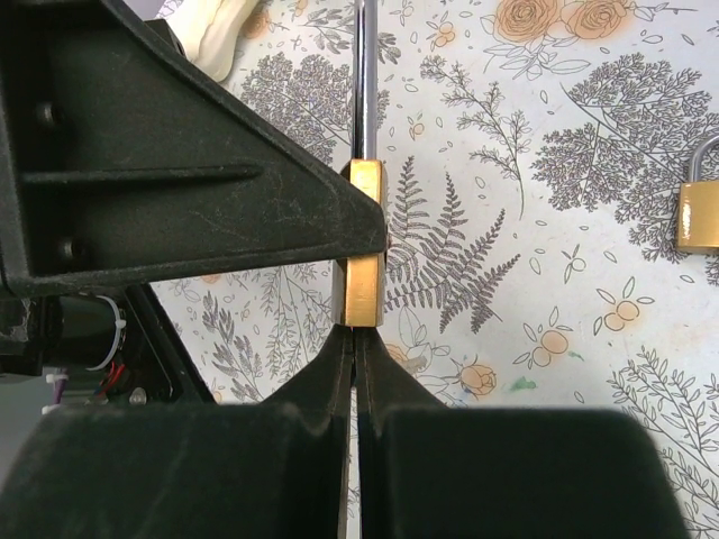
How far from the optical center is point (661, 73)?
223 millimetres

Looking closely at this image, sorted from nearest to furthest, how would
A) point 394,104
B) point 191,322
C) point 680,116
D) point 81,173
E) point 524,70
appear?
point 81,173 → point 680,116 → point 524,70 → point 394,104 → point 191,322

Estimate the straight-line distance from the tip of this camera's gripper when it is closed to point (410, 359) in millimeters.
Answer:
118

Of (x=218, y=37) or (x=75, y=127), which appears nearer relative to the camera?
(x=75, y=127)

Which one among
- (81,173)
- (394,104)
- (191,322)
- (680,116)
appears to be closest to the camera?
(81,173)

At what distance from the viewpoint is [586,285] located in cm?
22.1

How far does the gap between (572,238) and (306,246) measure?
0.172 meters

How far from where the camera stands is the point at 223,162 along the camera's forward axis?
0.106 meters

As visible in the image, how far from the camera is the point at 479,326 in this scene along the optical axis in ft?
0.799

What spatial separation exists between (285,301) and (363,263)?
0.203m

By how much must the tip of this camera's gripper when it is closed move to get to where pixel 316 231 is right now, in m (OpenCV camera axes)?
(-0.010, -0.030, -0.038)

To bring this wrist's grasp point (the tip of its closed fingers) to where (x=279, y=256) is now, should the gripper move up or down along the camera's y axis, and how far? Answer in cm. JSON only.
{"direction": "up", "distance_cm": 2.3}

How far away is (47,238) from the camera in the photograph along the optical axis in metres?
0.094

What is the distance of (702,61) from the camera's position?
0.215m

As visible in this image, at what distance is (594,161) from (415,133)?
0.359 feet

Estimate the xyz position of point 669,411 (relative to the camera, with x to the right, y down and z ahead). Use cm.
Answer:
(13.8, 6.1, 19.5)

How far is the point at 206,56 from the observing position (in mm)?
360

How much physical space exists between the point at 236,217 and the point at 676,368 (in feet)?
0.664

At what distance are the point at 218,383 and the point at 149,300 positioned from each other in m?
0.114

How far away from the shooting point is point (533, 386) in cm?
22.4

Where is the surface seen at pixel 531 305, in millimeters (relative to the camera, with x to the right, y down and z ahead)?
(91, 17, 232)

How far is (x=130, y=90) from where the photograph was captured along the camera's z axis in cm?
10.2

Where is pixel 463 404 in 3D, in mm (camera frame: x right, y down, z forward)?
(56, 71, 239)

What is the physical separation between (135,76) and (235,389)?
0.257 metres

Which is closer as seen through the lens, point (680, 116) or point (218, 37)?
point (680, 116)

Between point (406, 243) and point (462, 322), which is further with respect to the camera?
point (406, 243)

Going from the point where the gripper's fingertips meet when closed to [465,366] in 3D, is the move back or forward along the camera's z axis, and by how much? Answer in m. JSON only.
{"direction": "forward", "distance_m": 0.093}
